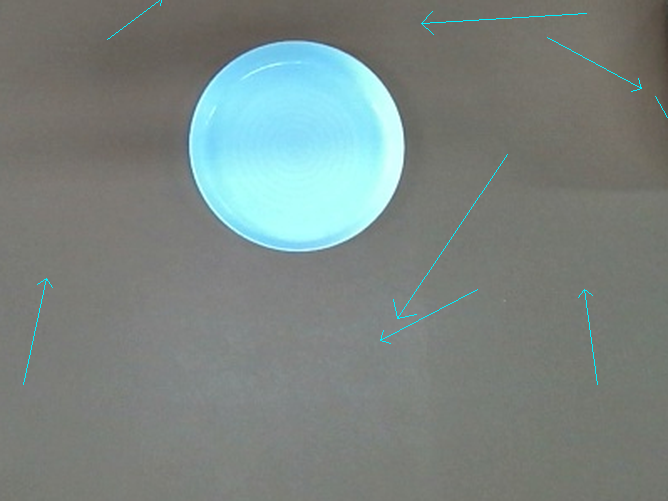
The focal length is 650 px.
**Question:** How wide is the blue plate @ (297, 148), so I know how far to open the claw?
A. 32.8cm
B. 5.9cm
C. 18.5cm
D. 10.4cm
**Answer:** C.

